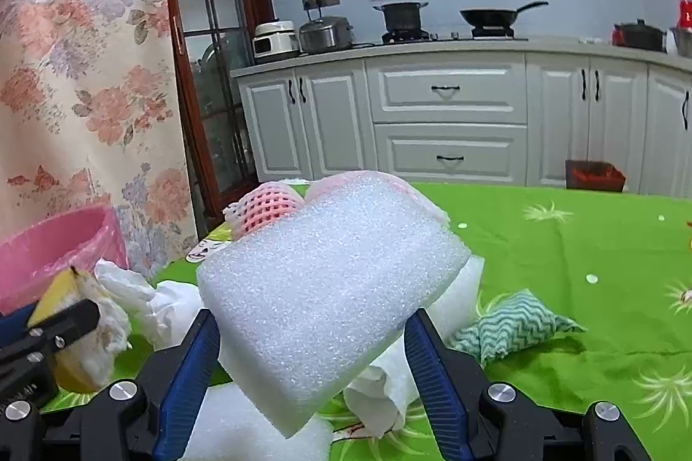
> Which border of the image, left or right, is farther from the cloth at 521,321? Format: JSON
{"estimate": "left"}
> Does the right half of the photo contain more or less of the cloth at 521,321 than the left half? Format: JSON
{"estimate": "more"}
